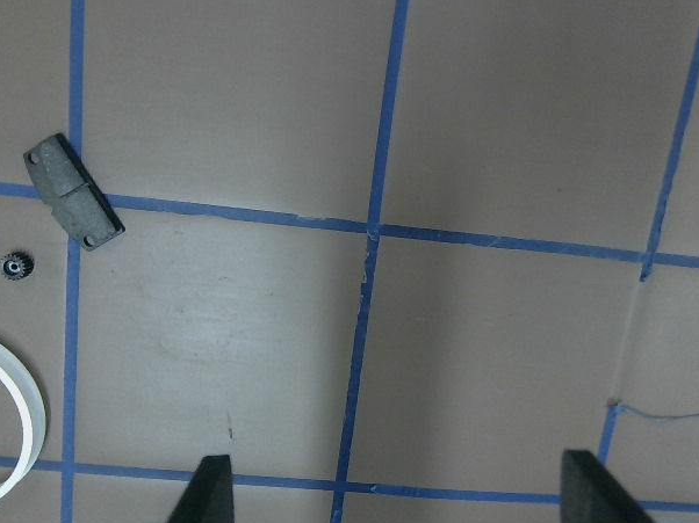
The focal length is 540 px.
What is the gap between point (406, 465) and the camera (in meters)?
0.49

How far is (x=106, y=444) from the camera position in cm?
47.0

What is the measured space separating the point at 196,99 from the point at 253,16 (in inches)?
2.99

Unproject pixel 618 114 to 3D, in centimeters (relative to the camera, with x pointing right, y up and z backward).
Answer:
(22.0, 12.1, -44.2)

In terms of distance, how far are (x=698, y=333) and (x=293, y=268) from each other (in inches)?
14.51

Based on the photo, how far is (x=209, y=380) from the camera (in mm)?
465

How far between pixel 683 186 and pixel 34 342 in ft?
1.85

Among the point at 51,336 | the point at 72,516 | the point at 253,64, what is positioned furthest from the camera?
the point at 72,516

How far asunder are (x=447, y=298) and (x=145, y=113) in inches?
11.32

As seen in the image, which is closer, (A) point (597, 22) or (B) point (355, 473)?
(A) point (597, 22)

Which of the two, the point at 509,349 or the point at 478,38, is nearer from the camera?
the point at 478,38

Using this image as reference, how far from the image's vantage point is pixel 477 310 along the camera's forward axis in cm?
46.7

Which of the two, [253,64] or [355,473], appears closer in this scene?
[253,64]

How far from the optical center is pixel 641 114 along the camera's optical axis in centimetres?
44.3

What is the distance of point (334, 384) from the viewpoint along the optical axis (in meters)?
0.47

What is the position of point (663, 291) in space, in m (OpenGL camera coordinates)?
(0.277, -0.027, -0.474)

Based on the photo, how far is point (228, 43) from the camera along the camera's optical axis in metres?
0.41

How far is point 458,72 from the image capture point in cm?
42.9

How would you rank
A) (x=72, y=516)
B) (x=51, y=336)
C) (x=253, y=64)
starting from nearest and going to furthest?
(x=253, y=64)
(x=51, y=336)
(x=72, y=516)

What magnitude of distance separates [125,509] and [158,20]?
1.370ft

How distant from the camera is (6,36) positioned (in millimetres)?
405

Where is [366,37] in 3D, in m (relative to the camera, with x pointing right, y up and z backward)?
(0.013, 0.174, -0.420)

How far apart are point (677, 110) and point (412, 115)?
0.22 metres
